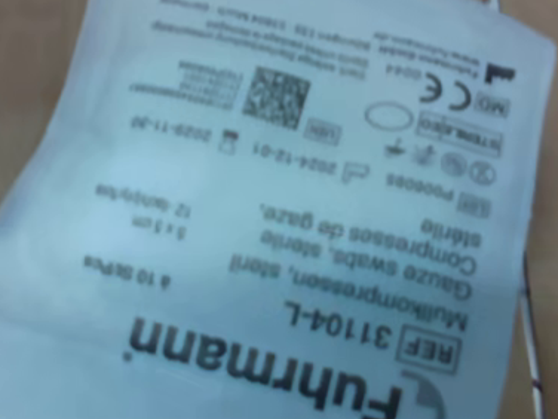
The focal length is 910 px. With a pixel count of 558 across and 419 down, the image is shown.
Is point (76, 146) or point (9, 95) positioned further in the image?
point (9, 95)

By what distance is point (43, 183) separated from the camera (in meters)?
0.126

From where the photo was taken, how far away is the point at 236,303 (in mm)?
117

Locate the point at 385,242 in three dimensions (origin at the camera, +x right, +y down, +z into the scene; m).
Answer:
(0.014, 0.004, 0.119)

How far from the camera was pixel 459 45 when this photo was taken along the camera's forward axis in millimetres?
134

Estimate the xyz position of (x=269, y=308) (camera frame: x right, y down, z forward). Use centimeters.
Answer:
(-0.1, 1.3, 11.6)

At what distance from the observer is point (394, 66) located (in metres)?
0.131

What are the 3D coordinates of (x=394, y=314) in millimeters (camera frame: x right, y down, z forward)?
(14, 13, 116)

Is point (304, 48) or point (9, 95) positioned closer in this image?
point (304, 48)

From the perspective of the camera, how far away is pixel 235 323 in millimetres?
116

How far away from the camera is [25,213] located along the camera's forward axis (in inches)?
4.89

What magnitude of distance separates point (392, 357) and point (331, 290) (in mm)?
11

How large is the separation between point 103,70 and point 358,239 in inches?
1.76

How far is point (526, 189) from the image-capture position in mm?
125

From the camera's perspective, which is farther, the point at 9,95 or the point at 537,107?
the point at 9,95

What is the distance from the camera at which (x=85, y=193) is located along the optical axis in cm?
12.3

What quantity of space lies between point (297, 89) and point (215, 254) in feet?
0.089

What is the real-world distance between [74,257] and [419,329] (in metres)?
0.045

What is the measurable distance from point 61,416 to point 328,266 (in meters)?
0.040

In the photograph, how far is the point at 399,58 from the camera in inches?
5.17
